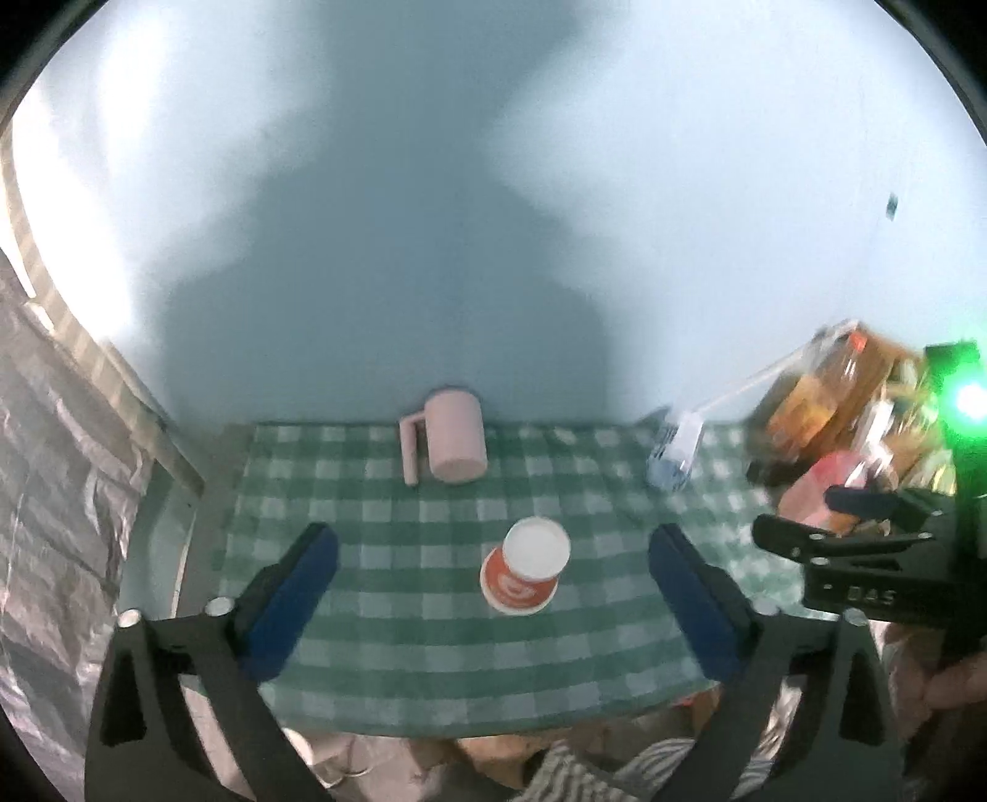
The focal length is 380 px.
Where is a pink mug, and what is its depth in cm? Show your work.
Location: (454, 421)
Endpoints: (437, 391), (446, 482)
Size in pixels = sqrt((446 - 437)**2 + (482 - 391)**2) = 91 px
Actual size ~ 11.3 cm
Depth = focal length * actual size / size in pixels = 380 * 11.3 / 91 = 47.2 cm
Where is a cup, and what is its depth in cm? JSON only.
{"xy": [519, 575], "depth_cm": 30.5}
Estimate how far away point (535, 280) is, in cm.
36.5
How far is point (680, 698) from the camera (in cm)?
30.7
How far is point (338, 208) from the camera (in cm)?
28.6
